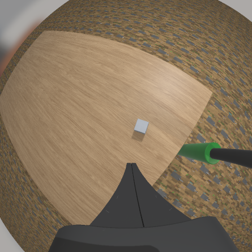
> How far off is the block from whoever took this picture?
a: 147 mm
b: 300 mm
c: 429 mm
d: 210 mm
c
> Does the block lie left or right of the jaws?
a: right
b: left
a
